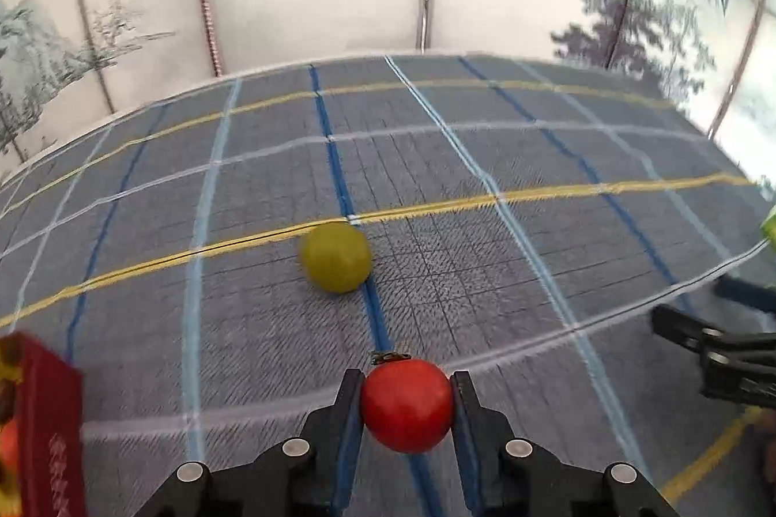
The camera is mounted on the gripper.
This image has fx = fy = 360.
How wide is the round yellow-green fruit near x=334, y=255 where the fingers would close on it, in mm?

34

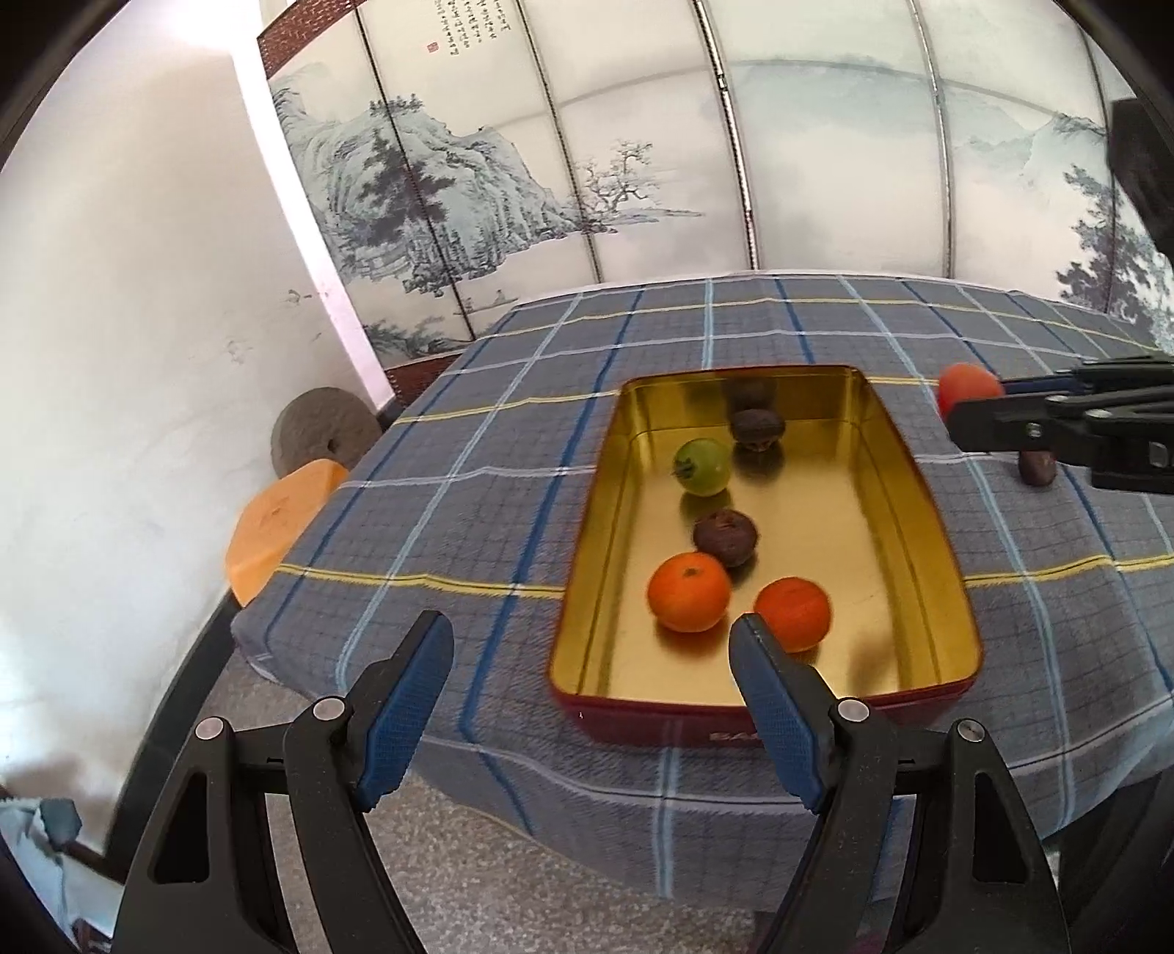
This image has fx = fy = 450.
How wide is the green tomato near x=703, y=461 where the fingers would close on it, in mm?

35

